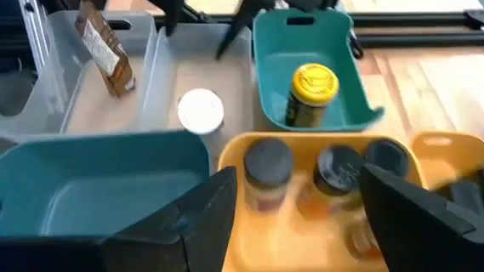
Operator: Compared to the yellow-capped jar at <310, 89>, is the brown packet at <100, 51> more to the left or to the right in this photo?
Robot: left
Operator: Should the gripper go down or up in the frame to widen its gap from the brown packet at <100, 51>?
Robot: down
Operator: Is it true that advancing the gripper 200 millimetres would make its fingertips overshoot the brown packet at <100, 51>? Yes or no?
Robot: no
